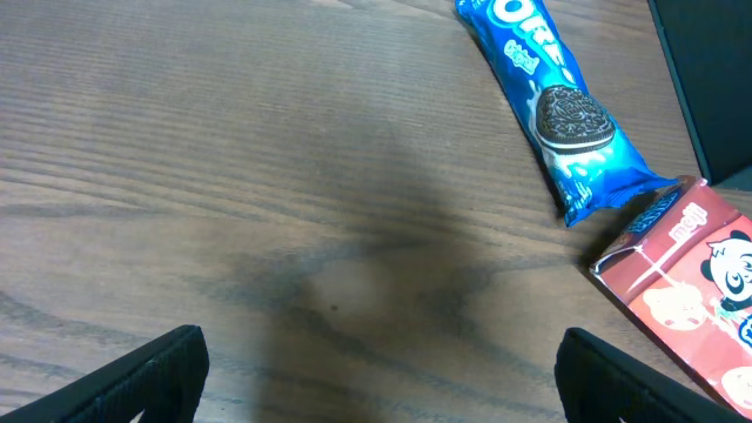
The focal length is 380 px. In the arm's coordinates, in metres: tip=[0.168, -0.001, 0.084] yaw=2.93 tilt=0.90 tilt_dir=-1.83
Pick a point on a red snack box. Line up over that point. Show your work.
Red snack box: at (675, 266)
Where the gripper would land: (363, 368)
Gap right in the image ~ 0.142 m
Gap up in the image ~ 0.043 m
Image right, in the arm's axes = (cos(yaw), sin(yaw)) = (cos(2.93), sin(2.93)) = (-0.978, 0.210)
Image up, in the arm's axes = (-sin(yaw), cos(yaw)) = (-0.210, -0.978)
Move = gap right * image right + gap up * image up = 0.142 * (-0.978, 0.210) + 0.043 * (-0.210, -0.978) = (-0.148, -0.012) m
New position = tip + move = (0.168, -0.001) + (-0.148, -0.012) = (0.020, -0.013) m
Length of the move = sqrt((-0.148)**2 + (-0.012)**2) = 0.148 m
Lined up before the move (within 0.02 m)? 0.148 >= 0.02, so no
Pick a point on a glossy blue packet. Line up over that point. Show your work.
Glossy blue packet: at (602, 174)
Where the gripper would land: (363, 368)
Gap right in the image ~ 0.120 m
Gap up in the image ~ 0.092 m
Image right, in the arm's axes = (cos(yaw), sin(yaw)) = (cos(2.93), sin(2.93)) = (-0.978, 0.210)
Image up, in the arm's axes = (-sin(yaw), cos(yaw)) = (-0.210, -0.978)
Move = gap right * image right + gap up * image up = 0.120 * (-0.978, 0.210) + 0.092 * (-0.210, -0.978) = (-0.137, -0.065) m
New position = tip + move = (0.168, -0.001) + (-0.137, -0.065) = (0.031, -0.066) m
Length of the move = sqrt((-0.137)**2 + (-0.065)**2) = 0.152 m
Lined up before the move (within 0.02 m)? 0.152 >= 0.02, so no
